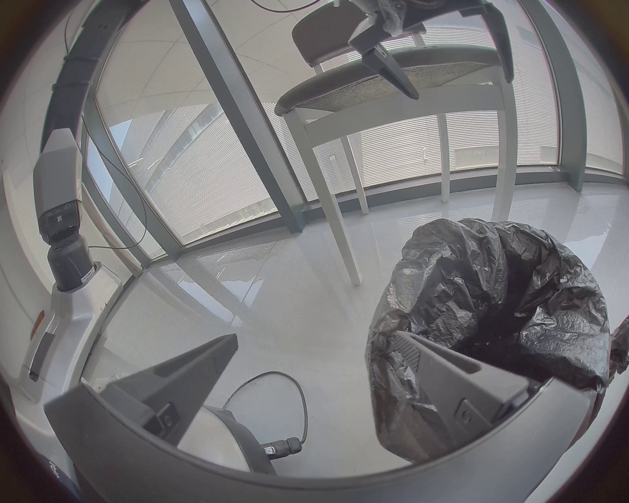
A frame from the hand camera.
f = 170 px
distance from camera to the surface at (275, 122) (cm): 62.4
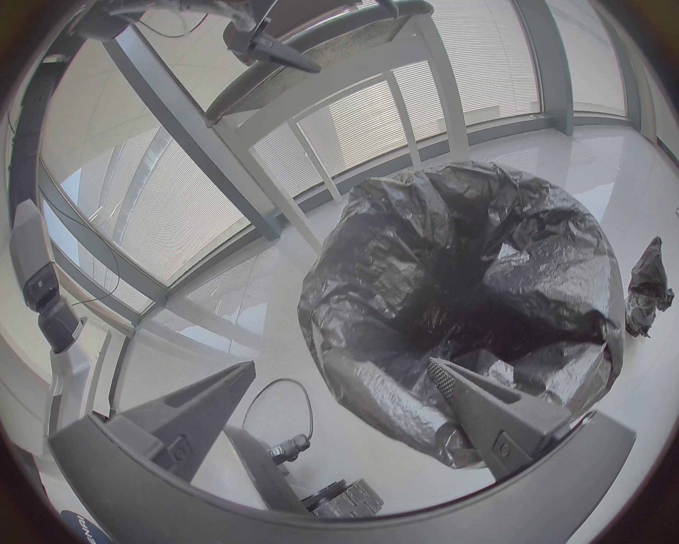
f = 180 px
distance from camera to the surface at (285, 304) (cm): 51.5
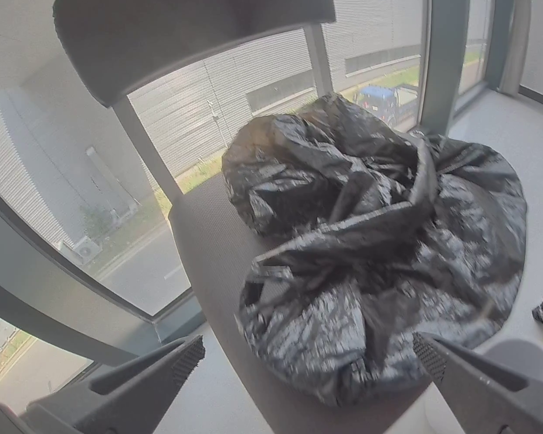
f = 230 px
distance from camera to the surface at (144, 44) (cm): 21.2
